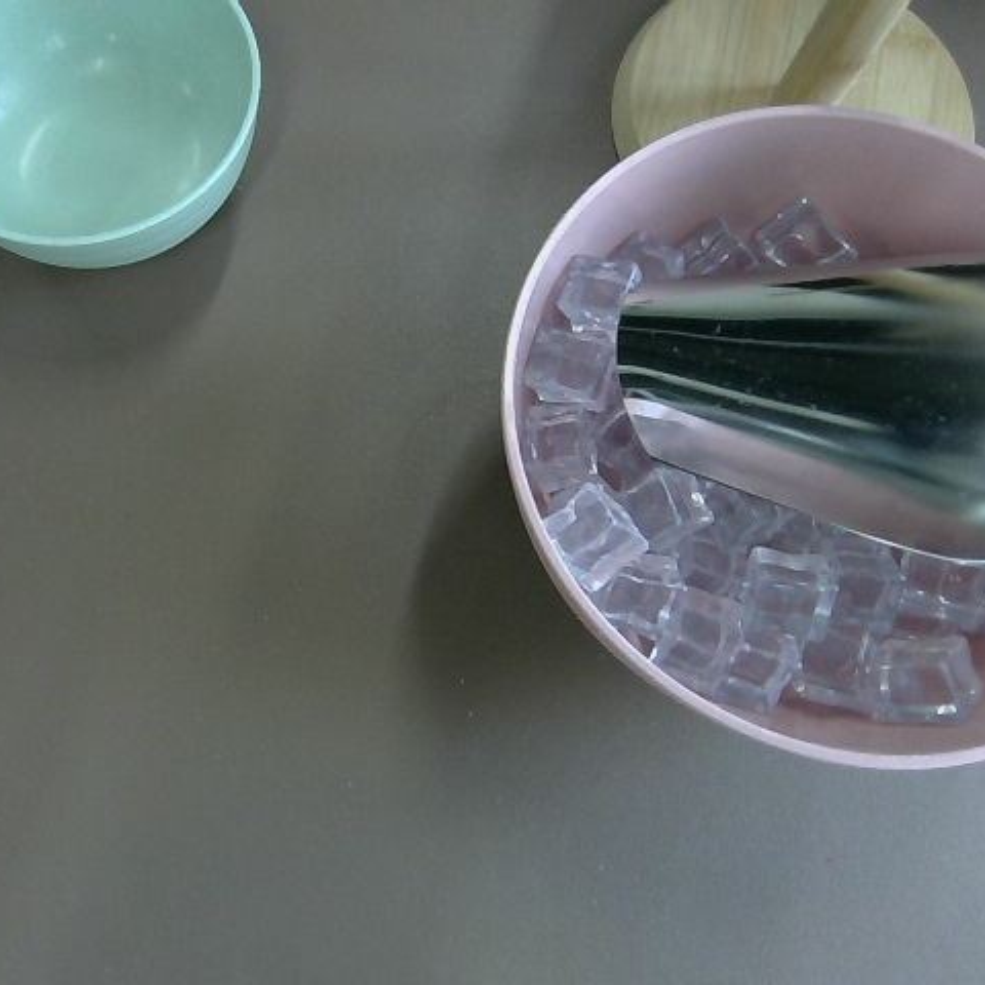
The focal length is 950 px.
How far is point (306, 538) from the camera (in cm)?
35.8
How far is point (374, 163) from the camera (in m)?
0.401
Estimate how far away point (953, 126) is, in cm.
39.4
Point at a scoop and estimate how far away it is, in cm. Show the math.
Location: (852, 395)
Opposite edges: (820, 273), (820, 516)
Size in the image = 516 - 273 = 243 px
Actual size: about 7.4 cm
Distance from the camera = focal length * actual size / size in the image = 950 * 7.4 / 243 = 28.9 cm
